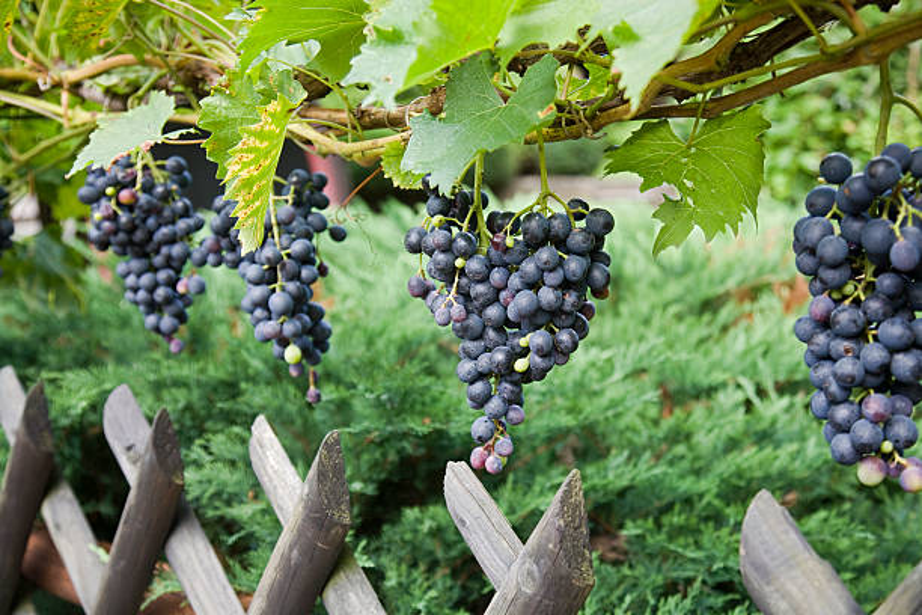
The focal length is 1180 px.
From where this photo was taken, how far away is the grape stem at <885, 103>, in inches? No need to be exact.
The grape stem at <885, 103> sits about 26 in away.
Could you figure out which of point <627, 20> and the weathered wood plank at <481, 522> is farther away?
The weathered wood plank at <481, 522> sits farther back.
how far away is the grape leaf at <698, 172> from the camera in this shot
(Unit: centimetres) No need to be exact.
It's roughly 80 cm from the lens.
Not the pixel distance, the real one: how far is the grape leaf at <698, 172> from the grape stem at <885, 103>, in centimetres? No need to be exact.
The distance is about 16 cm.
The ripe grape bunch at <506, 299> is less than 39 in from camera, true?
Yes
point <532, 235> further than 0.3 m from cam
Yes
